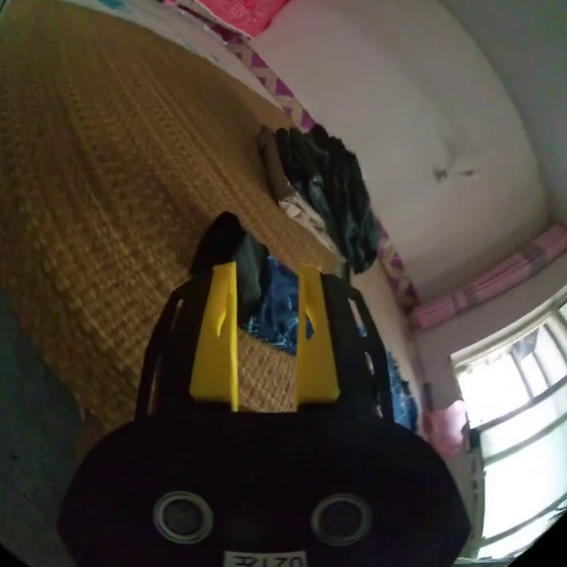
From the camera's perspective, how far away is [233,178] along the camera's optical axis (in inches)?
20.05

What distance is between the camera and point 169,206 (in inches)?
12.21

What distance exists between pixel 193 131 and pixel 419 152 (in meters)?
2.438

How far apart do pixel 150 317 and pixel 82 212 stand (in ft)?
0.492

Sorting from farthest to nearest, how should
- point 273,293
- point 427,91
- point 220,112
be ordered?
point 427,91 → point 220,112 → point 273,293

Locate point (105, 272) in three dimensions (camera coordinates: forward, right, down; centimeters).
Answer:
(19.6, -19.2, -0.8)

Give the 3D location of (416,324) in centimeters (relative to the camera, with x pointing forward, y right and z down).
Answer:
(257.9, 169.2, 54.5)

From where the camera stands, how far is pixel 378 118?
1.806 metres

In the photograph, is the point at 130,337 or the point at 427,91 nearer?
the point at 130,337

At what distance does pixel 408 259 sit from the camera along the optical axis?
2.579 meters

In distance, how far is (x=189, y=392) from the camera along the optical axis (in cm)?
6.3

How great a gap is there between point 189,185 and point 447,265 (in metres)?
3.105

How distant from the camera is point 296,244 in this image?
0.654 m

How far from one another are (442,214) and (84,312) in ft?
9.811

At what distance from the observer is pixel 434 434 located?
4.299 ft

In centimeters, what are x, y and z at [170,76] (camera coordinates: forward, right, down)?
(44.6, -34.4, -63.1)

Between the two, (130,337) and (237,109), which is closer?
(130,337)

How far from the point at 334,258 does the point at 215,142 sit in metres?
0.614

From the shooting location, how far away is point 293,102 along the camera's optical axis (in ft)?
5.997

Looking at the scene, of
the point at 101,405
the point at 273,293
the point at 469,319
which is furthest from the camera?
the point at 469,319

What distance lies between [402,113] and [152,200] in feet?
8.457

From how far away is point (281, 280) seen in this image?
46.6cm
